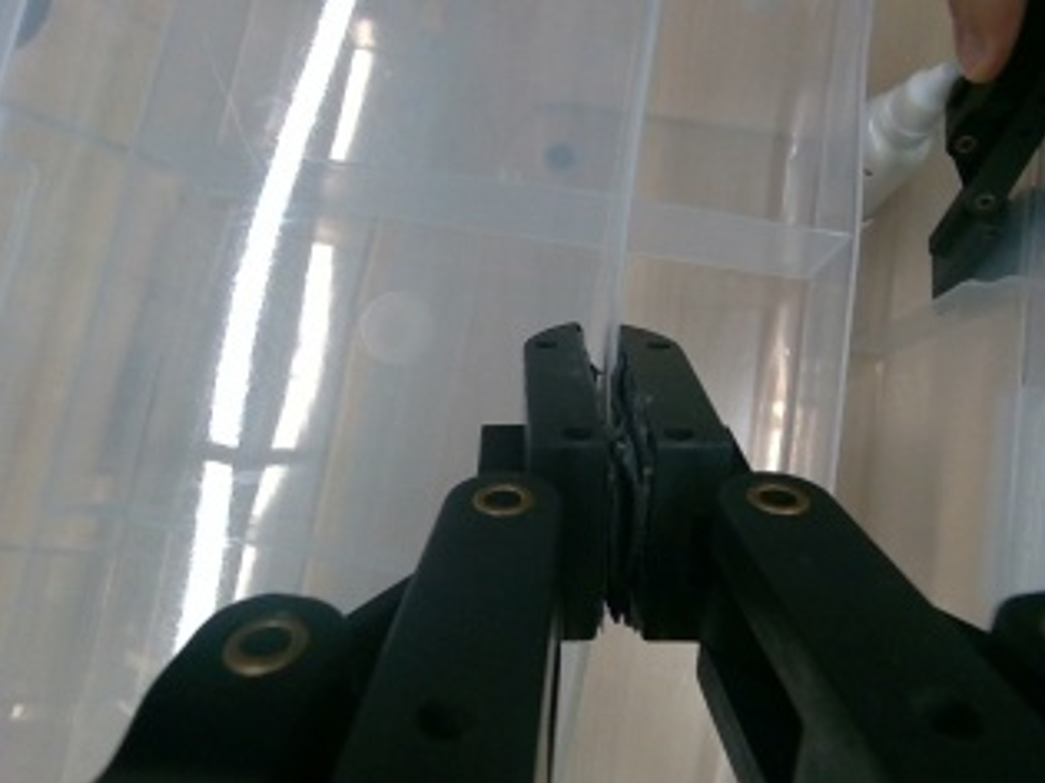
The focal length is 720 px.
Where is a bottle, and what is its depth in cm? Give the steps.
Location: (904, 111)
Edge pixels: (866, 124), (928, 148)
Size in the image = sqrt((928 - 866)**2 + (148 - 124)**2) = 66 px
Physical size ~ 2.3 cm
Distance from the camera = focal length * physical size / size in the image = 720 * 2.3 / 66 = 25.1 cm
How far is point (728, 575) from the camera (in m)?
0.073
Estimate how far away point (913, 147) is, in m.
0.250
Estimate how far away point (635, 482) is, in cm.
8.9
